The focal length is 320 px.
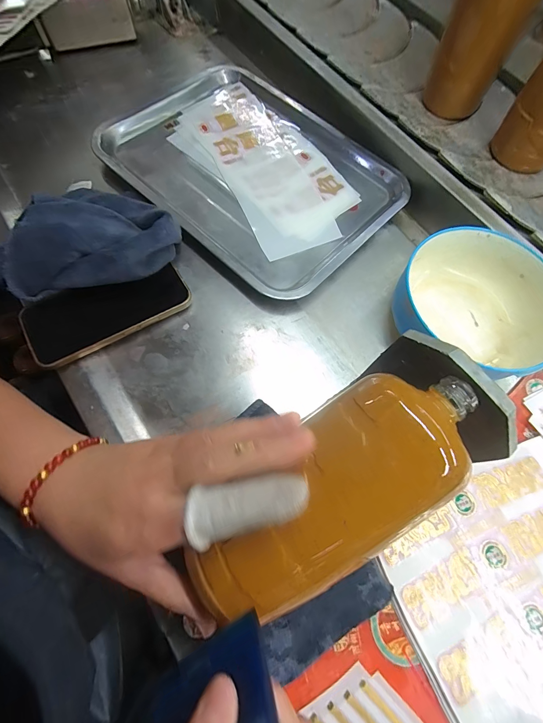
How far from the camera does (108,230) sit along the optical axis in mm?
315

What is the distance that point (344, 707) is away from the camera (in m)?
0.234

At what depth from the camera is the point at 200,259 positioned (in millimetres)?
372

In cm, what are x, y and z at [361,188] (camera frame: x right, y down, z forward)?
(12.1, -23.2, 43.5)

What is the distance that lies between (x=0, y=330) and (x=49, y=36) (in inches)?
25.43

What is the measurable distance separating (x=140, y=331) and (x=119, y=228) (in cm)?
10.5

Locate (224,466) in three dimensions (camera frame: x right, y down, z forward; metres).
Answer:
(-0.024, 0.053, 0.164)

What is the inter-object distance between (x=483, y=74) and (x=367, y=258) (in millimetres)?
279

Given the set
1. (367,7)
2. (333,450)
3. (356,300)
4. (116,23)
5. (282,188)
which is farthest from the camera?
(367,7)

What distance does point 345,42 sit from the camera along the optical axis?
1.671 feet

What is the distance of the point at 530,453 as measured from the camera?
0.309 m

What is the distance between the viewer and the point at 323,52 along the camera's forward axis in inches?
19.48

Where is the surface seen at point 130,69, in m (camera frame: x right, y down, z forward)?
(-0.225, -0.466, 0.517)

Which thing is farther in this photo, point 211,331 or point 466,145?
point 466,145

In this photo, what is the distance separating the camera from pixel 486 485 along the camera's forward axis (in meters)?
0.295

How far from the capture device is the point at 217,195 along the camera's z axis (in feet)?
1.349

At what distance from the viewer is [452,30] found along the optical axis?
38.4 centimetres

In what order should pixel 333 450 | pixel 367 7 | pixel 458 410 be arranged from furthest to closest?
pixel 367 7, pixel 458 410, pixel 333 450

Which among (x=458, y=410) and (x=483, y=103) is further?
(x=483, y=103)

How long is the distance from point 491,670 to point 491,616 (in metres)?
0.034

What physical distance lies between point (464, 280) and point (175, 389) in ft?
1.146

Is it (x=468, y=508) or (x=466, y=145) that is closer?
(x=468, y=508)

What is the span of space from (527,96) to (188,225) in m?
0.415
